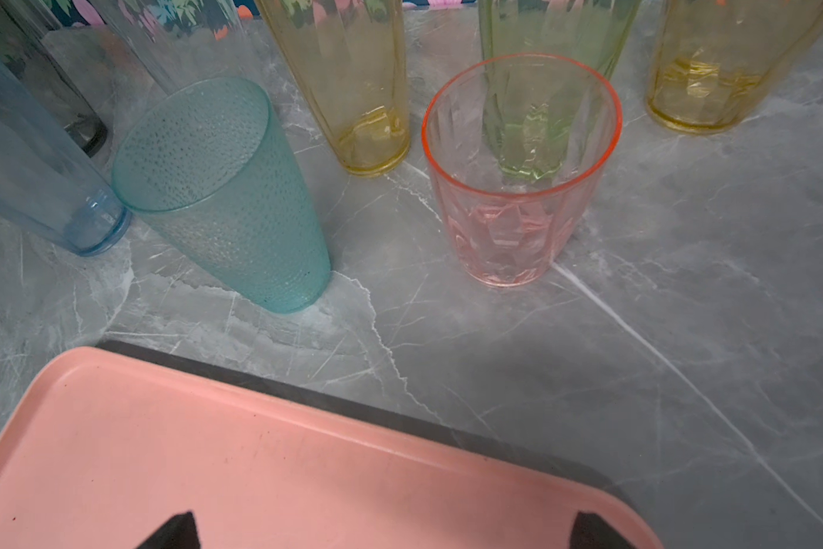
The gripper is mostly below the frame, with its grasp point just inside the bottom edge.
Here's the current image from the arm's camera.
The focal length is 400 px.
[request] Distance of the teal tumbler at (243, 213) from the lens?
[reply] By my estimate, the teal tumbler at (243, 213) is 17.6 centimeters from the camera.
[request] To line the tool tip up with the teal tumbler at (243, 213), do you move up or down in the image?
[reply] In the wrist camera frame, the gripper points at the teal tumbler at (243, 213) by going up.
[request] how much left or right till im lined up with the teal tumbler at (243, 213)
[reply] To be in line with the teal tumbler at (243, 213), the fingertips should slide 5.8 centimeters left.
